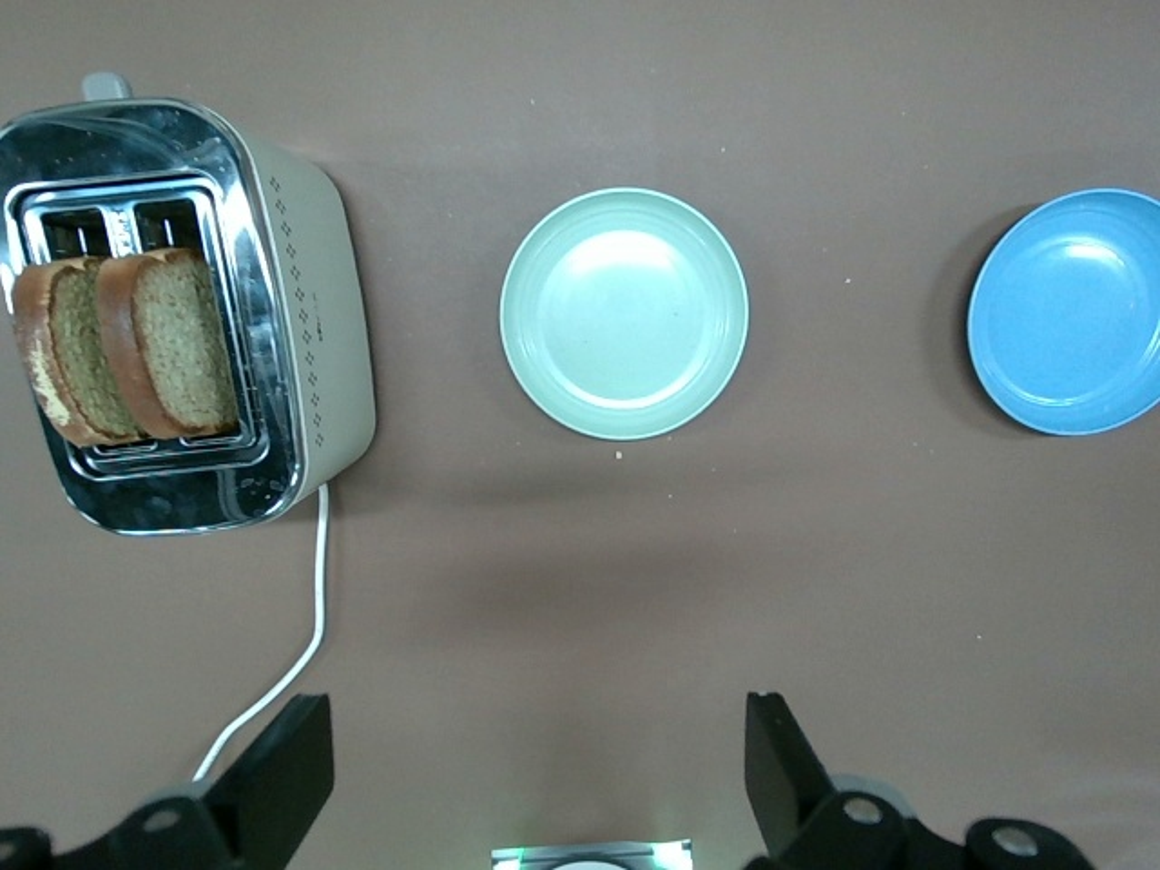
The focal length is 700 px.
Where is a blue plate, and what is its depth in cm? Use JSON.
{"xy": [1070, 312], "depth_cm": 57.9}
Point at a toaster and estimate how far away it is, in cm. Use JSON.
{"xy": [318, 290], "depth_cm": 46.7}
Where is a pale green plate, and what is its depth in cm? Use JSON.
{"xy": [626, 312], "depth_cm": 57.7}
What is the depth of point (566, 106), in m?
0.551
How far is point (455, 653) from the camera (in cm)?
64.0
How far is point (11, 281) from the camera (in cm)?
39.7
